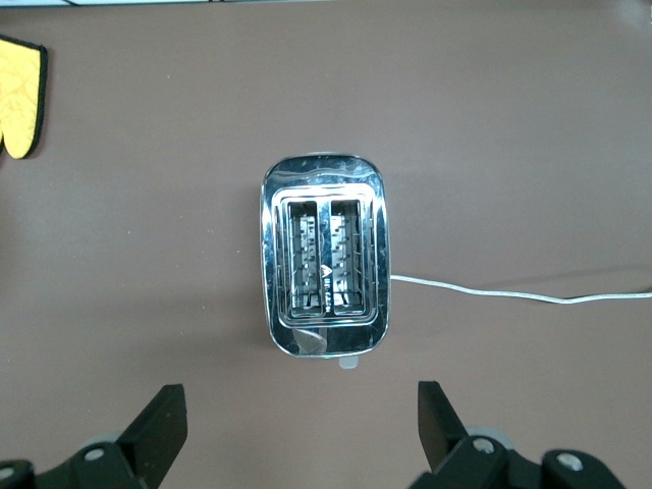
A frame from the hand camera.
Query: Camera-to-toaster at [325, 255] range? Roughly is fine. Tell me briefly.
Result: 478 mm or so.
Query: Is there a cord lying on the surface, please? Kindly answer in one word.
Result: Yes
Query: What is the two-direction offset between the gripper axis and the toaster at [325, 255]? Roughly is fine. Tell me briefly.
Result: 10 mm right and 12 mm up in the tool frame.
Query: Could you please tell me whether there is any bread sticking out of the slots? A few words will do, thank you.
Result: No, no bread is visible.
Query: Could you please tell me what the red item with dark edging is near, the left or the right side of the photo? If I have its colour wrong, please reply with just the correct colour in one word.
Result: Yellow
